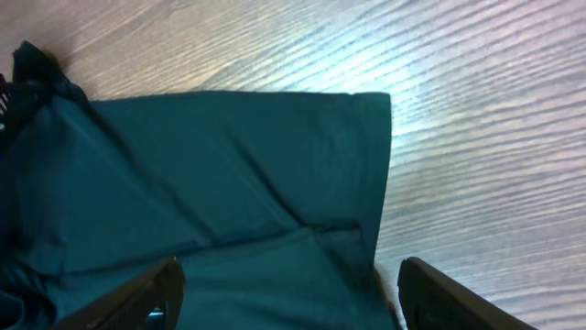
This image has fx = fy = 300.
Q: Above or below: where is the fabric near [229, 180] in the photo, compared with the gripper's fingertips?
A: above
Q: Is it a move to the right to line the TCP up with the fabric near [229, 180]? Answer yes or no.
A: no
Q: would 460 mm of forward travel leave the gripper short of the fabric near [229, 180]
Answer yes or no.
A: no
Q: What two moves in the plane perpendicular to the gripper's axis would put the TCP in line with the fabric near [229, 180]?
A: 68 mm to the left, then 79 mm down
